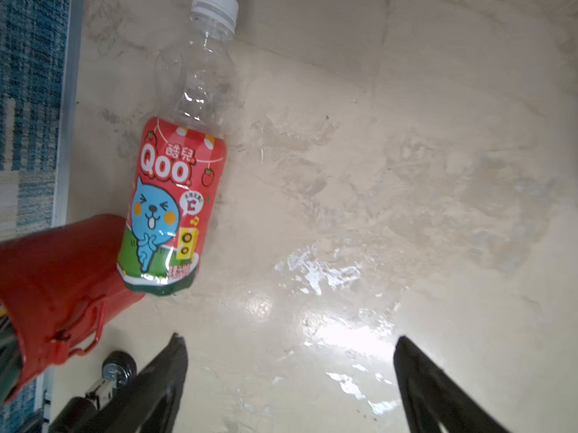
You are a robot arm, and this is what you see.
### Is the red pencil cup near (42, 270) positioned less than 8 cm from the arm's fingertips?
no

